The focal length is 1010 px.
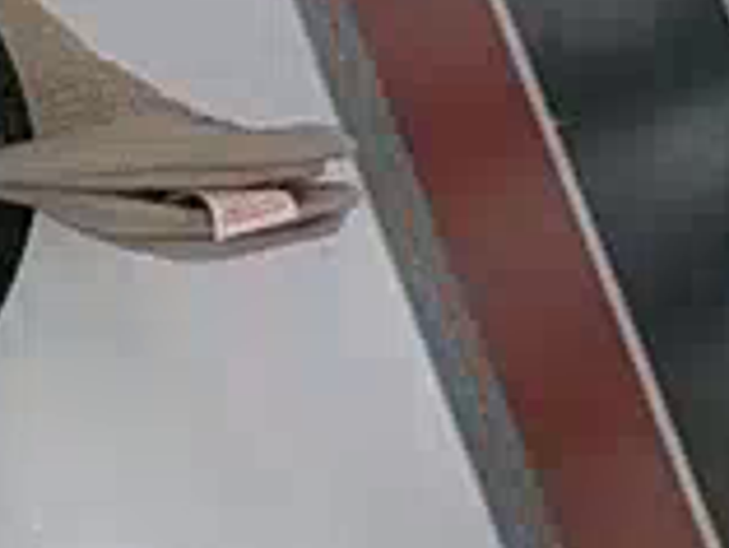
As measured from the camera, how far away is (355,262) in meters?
0.500

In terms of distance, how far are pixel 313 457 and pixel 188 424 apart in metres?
0.071

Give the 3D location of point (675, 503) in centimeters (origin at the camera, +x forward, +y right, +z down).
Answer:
(304.8, 91.7, 67.3)

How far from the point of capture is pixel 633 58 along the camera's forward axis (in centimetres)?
407.7

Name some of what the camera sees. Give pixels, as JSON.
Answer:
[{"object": "small pale tag", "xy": [248, 215]}]

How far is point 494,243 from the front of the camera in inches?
102.21

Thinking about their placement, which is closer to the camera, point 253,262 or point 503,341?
point 253,262

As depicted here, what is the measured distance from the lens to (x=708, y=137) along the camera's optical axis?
4652 millimetres

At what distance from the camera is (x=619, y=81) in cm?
383.7

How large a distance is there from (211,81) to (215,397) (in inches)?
5.60

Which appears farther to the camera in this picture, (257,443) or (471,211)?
(471,211)

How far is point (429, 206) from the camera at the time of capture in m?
2.378

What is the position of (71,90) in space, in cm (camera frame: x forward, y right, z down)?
(36.2, -10.7, -6.7)

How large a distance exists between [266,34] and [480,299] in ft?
6.610

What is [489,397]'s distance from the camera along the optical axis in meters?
2.349

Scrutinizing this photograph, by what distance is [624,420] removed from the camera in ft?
9.676

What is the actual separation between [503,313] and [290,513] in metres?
2.151

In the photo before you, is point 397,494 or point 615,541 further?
point 615,541
